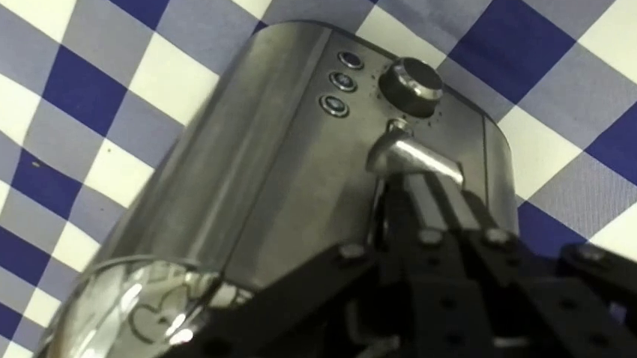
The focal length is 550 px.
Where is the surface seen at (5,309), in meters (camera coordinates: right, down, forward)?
(-0.251, 0.104, 0.451)

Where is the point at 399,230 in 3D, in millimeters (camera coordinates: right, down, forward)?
(21, 13, 144)

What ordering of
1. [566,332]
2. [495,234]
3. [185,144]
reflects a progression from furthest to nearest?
1. [185,144]
2. [495,234]
3. [566,332]

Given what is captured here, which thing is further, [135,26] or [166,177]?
[135,26]

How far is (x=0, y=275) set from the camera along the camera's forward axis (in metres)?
0.429

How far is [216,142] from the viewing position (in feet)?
0.621

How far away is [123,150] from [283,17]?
0.137 metres

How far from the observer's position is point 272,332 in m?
0.097

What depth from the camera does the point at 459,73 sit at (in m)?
0.271

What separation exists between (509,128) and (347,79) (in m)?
0.103

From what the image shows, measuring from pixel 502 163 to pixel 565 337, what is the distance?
169 millimetres

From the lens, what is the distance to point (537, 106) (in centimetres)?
27.3

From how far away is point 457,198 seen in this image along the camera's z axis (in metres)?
0.152

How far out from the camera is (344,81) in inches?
8.88

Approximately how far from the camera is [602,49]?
252 millimetres

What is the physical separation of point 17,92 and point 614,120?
13.11 inches

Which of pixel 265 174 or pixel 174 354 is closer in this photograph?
pixel 174 354

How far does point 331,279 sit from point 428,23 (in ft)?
0.601

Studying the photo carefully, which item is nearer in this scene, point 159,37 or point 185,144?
point 185,144

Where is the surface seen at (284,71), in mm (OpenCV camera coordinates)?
(-14, -43, 219)

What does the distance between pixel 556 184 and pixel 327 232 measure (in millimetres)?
180

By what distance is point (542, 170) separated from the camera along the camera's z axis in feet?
0.956

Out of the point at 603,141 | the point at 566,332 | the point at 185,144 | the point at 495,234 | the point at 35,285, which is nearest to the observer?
the point at 566,332
